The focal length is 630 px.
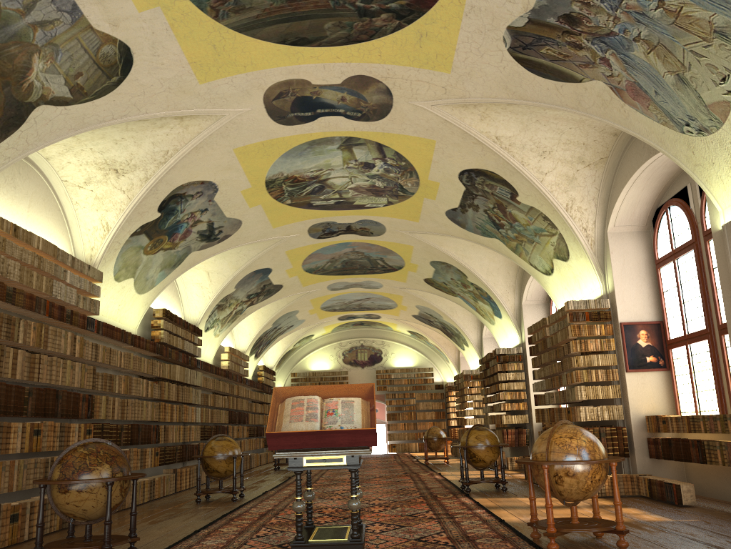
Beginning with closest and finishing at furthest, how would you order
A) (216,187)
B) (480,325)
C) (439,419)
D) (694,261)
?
(694,261) < (216,187) < (480,325) < (439,419)

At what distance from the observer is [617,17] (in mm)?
7994

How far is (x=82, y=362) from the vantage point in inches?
527

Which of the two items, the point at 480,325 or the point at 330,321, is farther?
the point at 330,321

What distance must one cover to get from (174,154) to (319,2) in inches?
187

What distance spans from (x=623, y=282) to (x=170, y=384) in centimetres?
1187

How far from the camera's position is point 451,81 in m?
10.9

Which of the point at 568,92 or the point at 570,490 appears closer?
the point at 570,490

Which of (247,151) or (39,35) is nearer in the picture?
(39,35)

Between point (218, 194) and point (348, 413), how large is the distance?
900 centimetres

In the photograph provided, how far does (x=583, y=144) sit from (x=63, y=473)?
10373mm

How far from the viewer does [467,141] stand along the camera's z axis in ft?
41.8

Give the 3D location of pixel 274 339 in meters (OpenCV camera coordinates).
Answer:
(-4.62, 2.68, 32.15)

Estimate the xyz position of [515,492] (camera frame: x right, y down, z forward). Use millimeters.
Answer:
(3149, 4305, 13265)

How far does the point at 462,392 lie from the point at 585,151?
18135mm

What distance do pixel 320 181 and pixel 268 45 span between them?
5851mm

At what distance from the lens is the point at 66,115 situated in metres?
9.75

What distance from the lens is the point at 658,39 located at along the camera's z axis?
310 inches

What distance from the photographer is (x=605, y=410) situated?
12.4 metres

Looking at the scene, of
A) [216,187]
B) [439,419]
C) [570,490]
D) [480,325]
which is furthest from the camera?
[439,419]

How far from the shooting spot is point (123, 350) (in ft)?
51.2

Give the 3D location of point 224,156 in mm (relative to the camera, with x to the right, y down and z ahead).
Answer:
(-2964, -2750, 13305)

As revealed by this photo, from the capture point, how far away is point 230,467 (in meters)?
14.0
